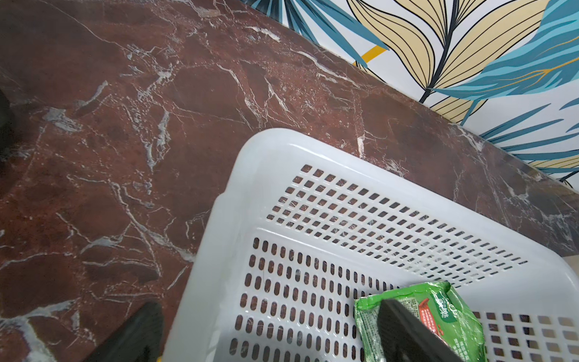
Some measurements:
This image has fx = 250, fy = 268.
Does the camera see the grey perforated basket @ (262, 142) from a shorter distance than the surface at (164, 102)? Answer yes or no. Yes
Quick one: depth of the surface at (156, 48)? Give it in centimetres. Around 27.7 centimetres.
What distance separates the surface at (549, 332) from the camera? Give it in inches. Depth: 10.3 inches.
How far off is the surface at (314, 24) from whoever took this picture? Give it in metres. That's 0.424 metres.
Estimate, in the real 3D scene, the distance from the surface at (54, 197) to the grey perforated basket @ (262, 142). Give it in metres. The distance is about 0.175 metres.
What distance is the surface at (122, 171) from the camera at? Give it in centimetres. Close to 21.3 centimetres.
